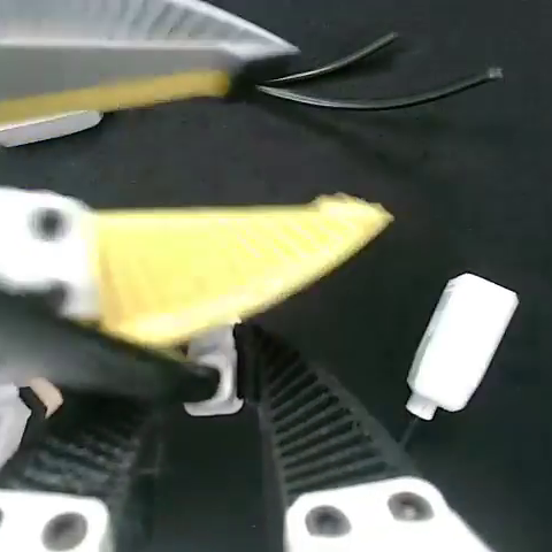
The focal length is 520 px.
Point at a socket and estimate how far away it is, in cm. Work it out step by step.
Location: (459, 338)
Endpoints: (424, 420), (488, 280)
Span in pixels = √((488 − 424)² + (420 − 280)²) = 154 px
True span ≈ 6.0 cm
Depth = focal length × true span ÷ span in pixels = 520 × 6.0 ÷ 154 = 20.3 cm
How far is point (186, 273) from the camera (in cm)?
8.3
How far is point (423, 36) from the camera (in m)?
0.24
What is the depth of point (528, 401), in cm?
21.3
